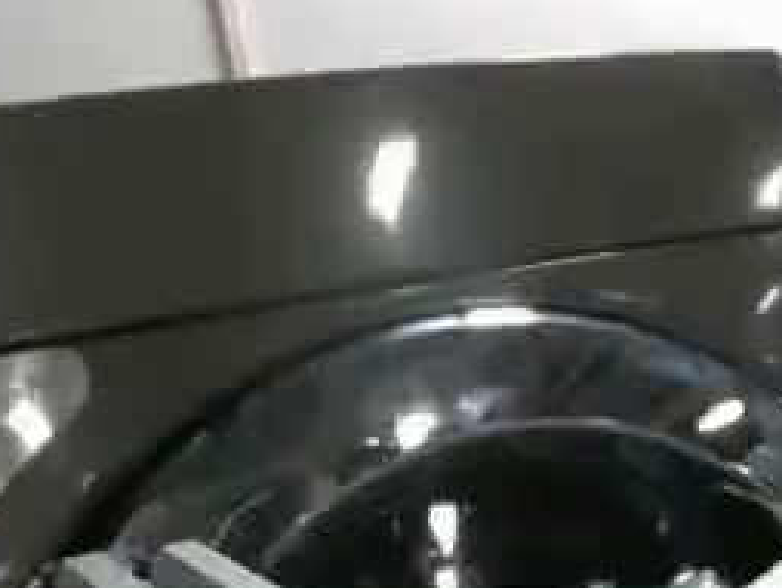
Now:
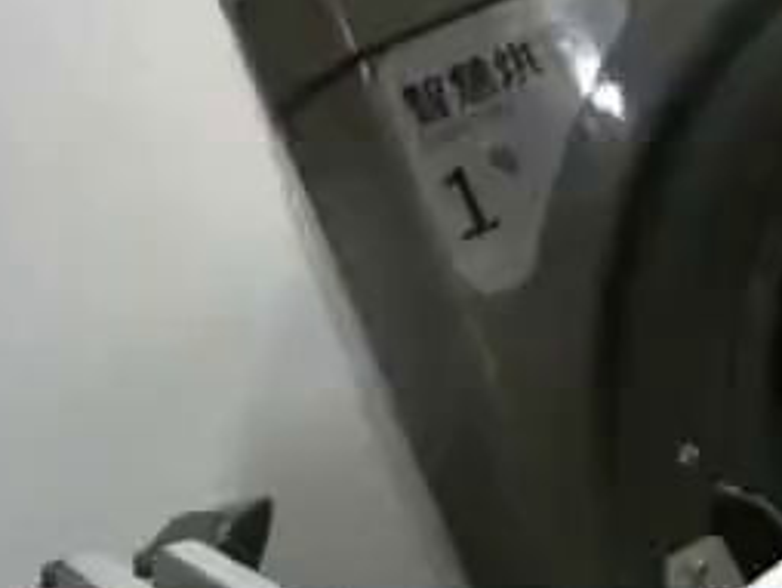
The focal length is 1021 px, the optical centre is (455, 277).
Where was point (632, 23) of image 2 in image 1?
[87, 409]
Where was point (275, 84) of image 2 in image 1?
out of view
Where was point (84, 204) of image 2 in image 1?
out of view
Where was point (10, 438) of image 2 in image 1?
out of view
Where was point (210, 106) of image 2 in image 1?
out of view
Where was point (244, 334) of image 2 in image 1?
out of view
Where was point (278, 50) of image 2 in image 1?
out of view
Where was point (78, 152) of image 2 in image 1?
out of view
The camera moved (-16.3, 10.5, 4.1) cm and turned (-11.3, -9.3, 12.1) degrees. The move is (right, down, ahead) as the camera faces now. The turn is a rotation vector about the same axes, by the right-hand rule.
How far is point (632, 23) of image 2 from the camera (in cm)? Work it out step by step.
Same point in image 1: (87, 409)
Lens distortion: small
Without the rotation = (87, 409) rotated by (11.3, 9.3, -12.1) degrees = (281, 260)
Parallax in x = 281 − 632 = -351 px
Pixels from centre = 281 − 455 = -174 px
Depth = (focal length × move right − pixels from centre × move ahead) / parallax = (1021 × (-16.3) − (-174) × 4.1) / (-351) = (-16642.3 − (-713.4)) / (-351) = -15928.9 / (-351) = 45.4 cm
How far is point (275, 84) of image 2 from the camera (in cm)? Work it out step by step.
Same point in image 1: out of view, so can't triangulate
Estimated depth ≈ 46.8 cm
